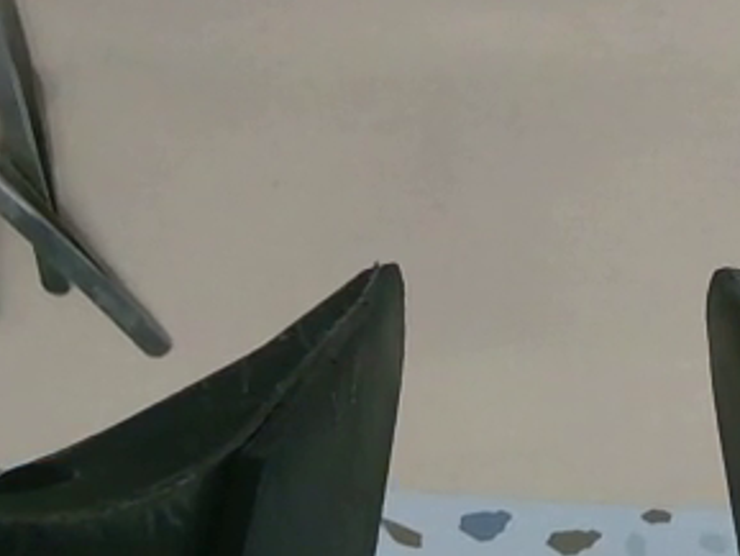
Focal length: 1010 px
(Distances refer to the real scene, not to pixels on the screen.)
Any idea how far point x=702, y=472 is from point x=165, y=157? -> 20.8 centimeters.
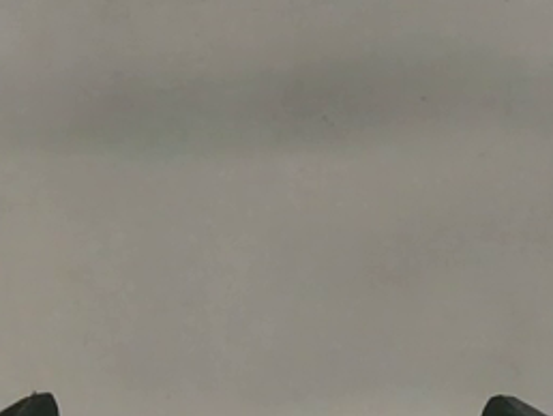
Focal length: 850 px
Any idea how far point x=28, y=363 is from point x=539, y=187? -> 16.0 centimeters.
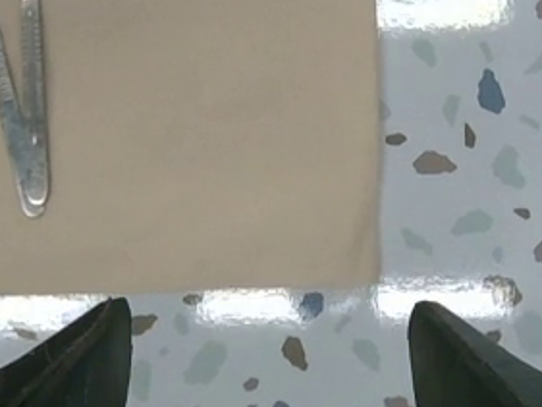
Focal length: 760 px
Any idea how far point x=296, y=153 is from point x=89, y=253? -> 11.7 centimeters.
